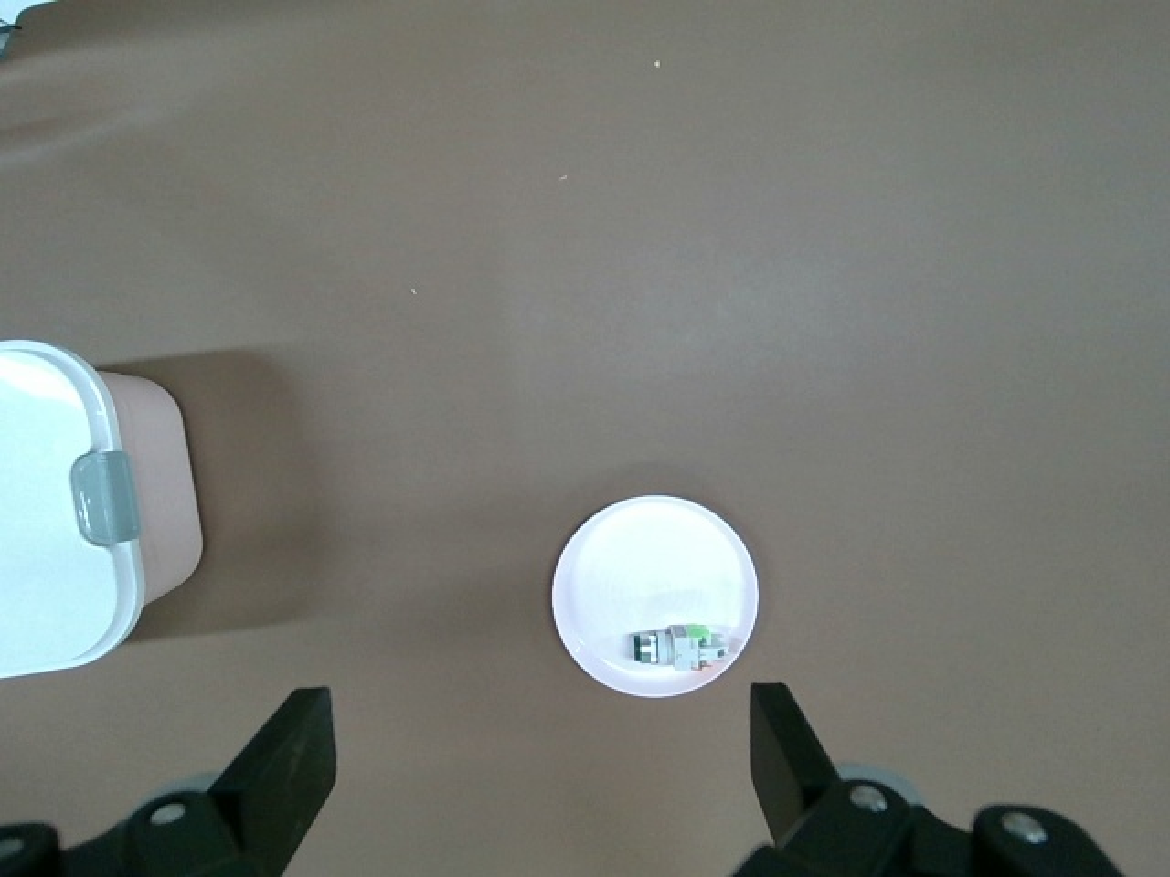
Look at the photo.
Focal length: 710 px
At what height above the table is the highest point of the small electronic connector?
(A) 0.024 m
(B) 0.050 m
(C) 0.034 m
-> C
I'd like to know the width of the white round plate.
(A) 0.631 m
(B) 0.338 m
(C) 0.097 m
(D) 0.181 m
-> D
